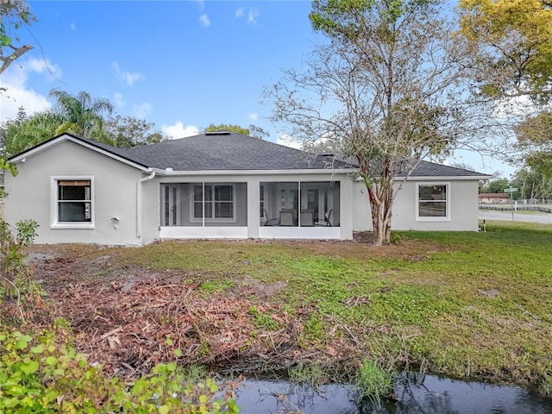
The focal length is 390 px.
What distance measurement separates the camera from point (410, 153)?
12461mm

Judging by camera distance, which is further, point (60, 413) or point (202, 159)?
point (202, 159)

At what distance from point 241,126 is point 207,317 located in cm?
3299

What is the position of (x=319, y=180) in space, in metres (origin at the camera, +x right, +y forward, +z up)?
(1.54, 13.77, 0.93)

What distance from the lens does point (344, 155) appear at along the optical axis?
1370 centimetres

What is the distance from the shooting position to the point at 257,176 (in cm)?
1400

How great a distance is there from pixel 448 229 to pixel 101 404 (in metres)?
16.6

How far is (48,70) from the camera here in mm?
4016

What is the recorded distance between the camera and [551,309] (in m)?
6.55

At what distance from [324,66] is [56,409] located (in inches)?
472

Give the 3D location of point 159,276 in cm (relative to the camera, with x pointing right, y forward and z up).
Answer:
(-252, 838, -150)

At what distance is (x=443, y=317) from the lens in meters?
6.34

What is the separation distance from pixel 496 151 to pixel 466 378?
8824 millimetres

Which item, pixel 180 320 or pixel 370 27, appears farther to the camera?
pixel 370 27

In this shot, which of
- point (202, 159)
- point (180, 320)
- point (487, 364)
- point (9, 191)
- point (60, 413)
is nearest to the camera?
point (60, 413)

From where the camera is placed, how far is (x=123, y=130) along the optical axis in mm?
36250

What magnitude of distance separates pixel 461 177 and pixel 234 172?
31.8ft

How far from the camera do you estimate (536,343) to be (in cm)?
555

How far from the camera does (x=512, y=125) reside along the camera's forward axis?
11.6 meters

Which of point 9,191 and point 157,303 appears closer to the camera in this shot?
point 157,303

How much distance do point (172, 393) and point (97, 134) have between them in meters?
22.9

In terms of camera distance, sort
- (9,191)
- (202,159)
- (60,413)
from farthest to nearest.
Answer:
(202,159), (9,191), (60,413)

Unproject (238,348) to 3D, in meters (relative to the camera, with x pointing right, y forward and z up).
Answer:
(-0.55, 5.73, -2.09)
